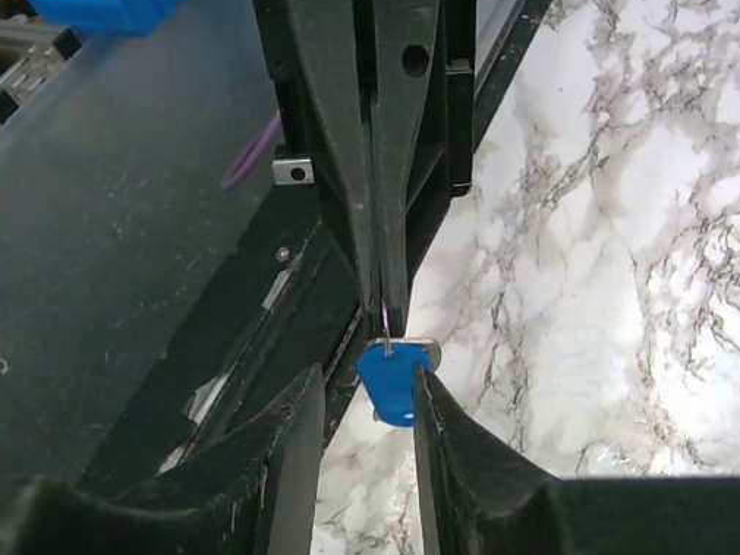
**How far away does pixel (282, 273) sit from the point where this was shot? A rough figure will do. Answer in a sentence.**
Seen from the camera, pixel (282, 273) lies at a depth of 0.45 m.

**How far apart, point to point, are pixel (387, 352) and pixel (109, 101)? A rough figure will do. Answer in a sentence.**
A straight line from pixel (387, 352) to pixel (109, 101) would be 0.61 m long.

**If you measured from the camera, would pixel (528, 78) or the blue-headed key be closer? Answer in a sentence.**
Between pixel (528, 78) and the blue-headed key, the one that comes first in depth is the blue-headed key.

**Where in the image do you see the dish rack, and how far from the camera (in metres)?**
I don't see a dish rack.

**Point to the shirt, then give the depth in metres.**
This photo doesn't show any shirt.

